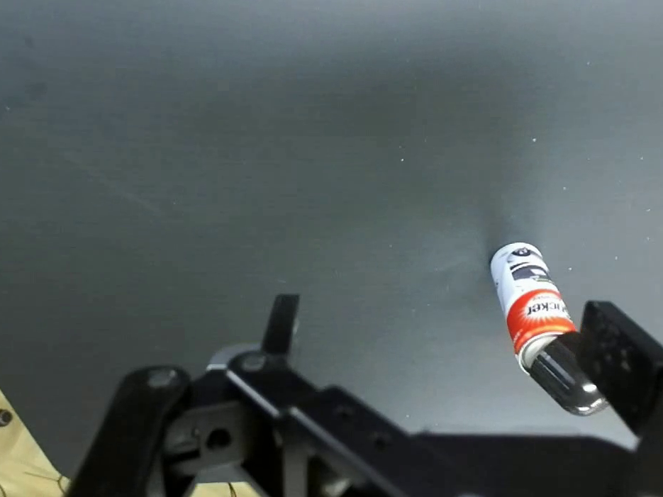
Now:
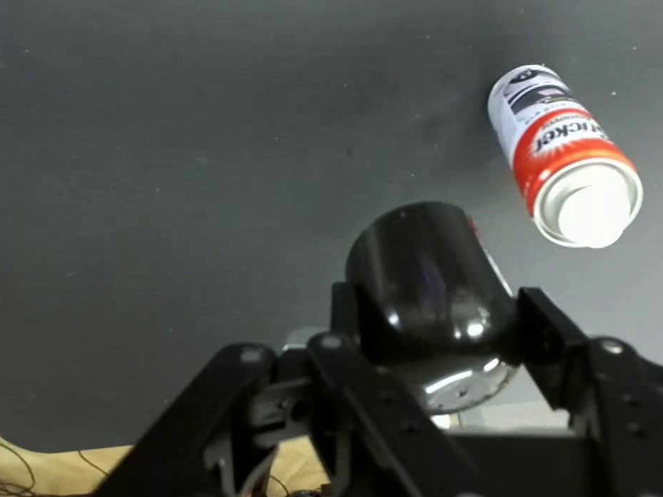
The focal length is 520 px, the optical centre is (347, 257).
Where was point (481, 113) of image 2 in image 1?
[486, 268]
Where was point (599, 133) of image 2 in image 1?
[565, 313]
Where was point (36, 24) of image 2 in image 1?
[192, 182]
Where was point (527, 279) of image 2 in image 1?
[510, 377]
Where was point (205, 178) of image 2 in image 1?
[285, 287]
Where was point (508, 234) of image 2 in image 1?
[499, 345]
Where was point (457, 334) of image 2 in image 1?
hidden
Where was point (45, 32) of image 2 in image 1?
[197, 187]
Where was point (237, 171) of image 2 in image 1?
[309, 285]
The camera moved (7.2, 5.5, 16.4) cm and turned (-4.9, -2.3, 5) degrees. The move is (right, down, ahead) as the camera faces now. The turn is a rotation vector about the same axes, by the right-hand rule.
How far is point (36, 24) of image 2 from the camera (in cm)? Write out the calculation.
In image 1: (192, 182)
Lens distortion: small
Without the rotation = (192, 182) rotated by (4.9, 2.3, -5) degrees = (204, 150)
Shift in x = 204 - 36 = 168 px
Pixels from centre = 204 - 347 = -143 px
Depth = (focal length × move right - pixels from centre × move ahead) / shift = (520 × 7.2 - (-143) × 16.4) / 168 = (3744 - (-2345.2)) / 168 = 6089.2 / 168 = 36.2 cm
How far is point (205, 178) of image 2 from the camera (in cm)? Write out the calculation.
In image 1: (285, 287)
Lens distortion: small
Without the rotation = (285, 287) rotated by (4.9, 2.3, -5) degrees = (307, 247)
Shift in x = 307 - 205 = 102 px
Pixels from centre = 307 - 347 = -40 px
Depth = (focal length × move right - pixels from centre × move ahead) / shift = (520 × 7.2 - (-40) × 16.4) / 102 = (3744 - (-656)) / 102 = 4400 / 102 = 43.1 cm
